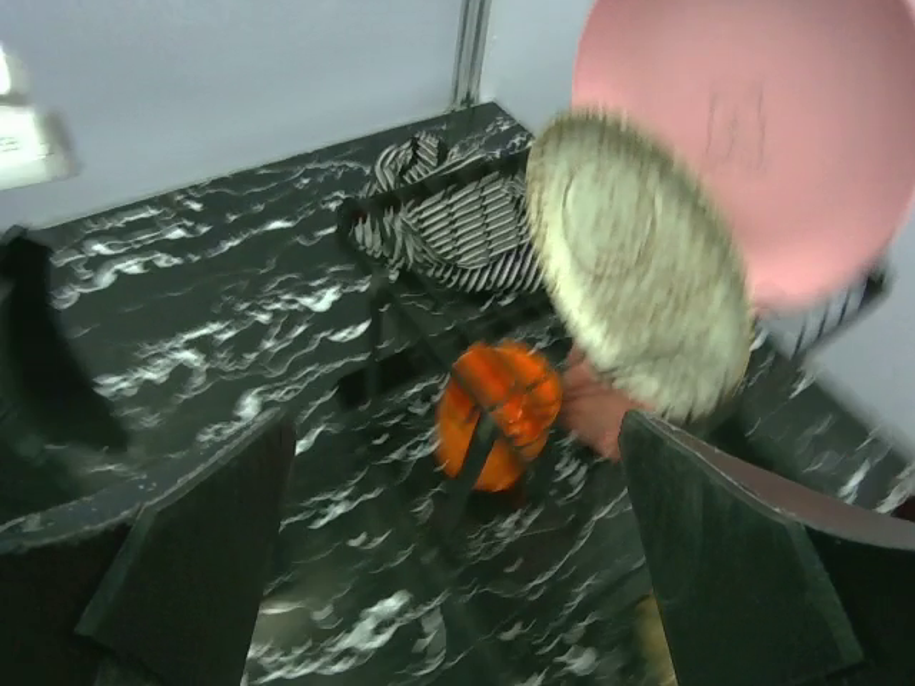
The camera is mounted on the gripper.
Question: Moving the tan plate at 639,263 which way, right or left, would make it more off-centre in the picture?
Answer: Right.

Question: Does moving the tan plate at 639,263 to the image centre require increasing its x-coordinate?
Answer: No.

